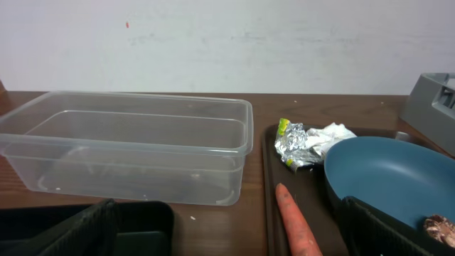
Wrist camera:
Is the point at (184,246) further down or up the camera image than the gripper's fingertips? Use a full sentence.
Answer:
In the camera image, the point at (184,246) appears further down.
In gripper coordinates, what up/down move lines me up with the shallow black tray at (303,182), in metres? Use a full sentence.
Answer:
The up/down move of the end effector in its own frame that lines it up with the shallow black tray at (303,182) is 0.15 meters down.
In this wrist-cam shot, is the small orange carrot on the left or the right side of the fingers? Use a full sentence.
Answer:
Compared with the jaws, the small orange carrot is off to the right.
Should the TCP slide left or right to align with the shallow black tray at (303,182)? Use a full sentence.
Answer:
Compared with the jaws, the shallow black tray at (303,182) is off to the right.
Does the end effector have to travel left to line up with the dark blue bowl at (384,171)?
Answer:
no
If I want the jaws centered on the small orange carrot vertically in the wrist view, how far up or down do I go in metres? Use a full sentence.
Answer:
In the wrist view, the vertical jog that puts the tool tip in line with the small orange carrot is 0.13 meters down.
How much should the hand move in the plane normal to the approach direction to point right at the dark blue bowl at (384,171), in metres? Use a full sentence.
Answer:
The sideways and vertical offset from the gripper's axis to the dark blue bowl at (384,171) is 0.24 meters right and 0.14 meters down.
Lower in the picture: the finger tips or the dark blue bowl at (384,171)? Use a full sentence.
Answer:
The finger tips are lower in the picture.
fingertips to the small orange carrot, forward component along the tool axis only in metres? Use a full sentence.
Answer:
Moving straight along its axis, the tool tip reaches the level of the small orange carrot after 0.08 meters.
